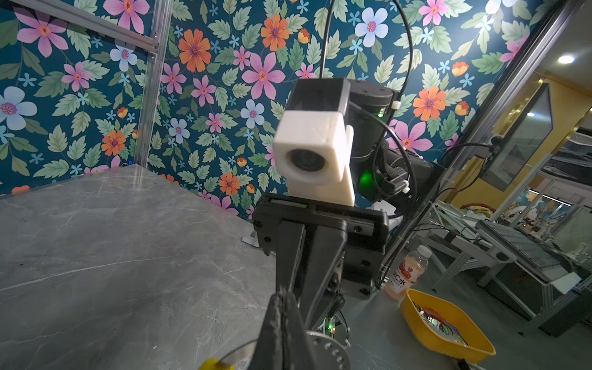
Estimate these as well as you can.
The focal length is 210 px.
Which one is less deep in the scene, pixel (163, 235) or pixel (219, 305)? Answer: Pixel (219, 305).
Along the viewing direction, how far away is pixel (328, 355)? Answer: 4.9 in.
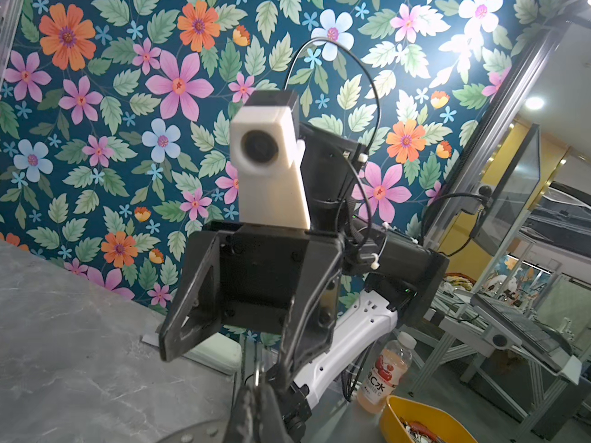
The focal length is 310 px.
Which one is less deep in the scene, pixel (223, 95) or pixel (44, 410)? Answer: Pixel (44, 410).
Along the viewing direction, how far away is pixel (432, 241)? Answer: 29.5 in.
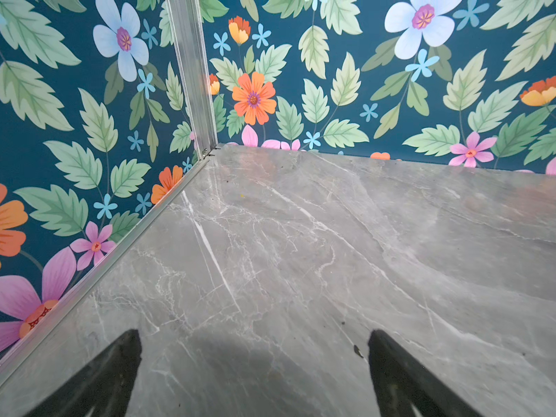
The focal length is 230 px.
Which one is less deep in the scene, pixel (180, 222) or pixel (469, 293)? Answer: Pixel (469, 293).
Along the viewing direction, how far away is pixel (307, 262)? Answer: 9.4 in.
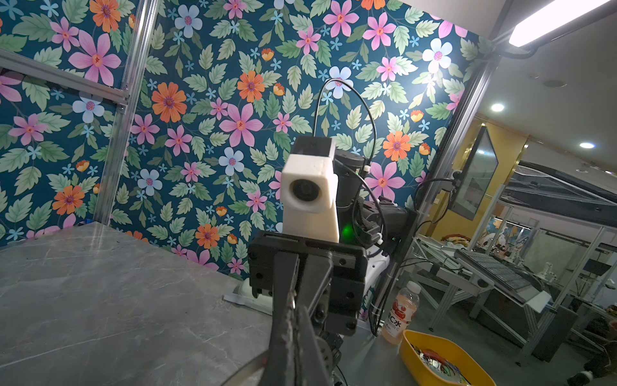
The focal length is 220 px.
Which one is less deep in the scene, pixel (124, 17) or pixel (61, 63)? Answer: Pixel (61, 63).
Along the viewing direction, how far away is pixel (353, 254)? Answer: 7.5 in.
